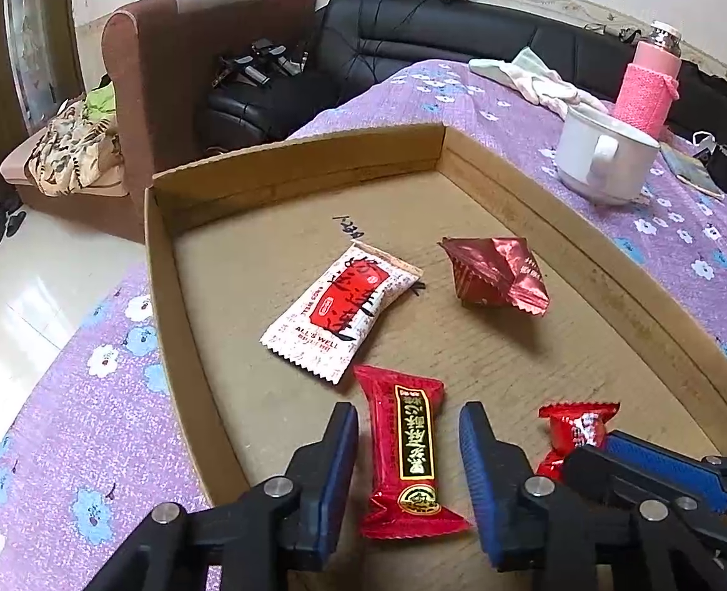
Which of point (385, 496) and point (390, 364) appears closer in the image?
point (385, 496)

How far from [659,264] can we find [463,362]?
0.640 feet

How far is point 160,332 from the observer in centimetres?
12.0

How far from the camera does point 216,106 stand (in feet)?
3.468

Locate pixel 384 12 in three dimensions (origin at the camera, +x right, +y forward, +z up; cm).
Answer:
(4.2, 116.5, 107.3)

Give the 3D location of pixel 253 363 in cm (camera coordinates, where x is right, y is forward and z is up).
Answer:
(-4.6, 15.5, -2.8)

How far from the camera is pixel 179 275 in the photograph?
0.186m

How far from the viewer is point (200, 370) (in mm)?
146

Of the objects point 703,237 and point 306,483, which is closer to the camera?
point 306,483

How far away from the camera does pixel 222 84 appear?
1.074 meters

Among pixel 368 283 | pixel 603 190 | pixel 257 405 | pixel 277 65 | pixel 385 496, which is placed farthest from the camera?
pixel 277 65

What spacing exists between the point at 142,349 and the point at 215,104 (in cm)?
115.9

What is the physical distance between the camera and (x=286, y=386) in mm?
149

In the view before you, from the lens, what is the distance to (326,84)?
1283 millimetres

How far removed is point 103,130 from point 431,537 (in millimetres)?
1755

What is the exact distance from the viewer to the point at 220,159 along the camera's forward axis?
0.194 meters

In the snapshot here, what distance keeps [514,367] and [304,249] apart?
0.400 ft

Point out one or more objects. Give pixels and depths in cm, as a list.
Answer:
- long red foil snack bar (409,448): 11.6 cm
- shallow brown cardboard tray (206,342): 16.1 cm
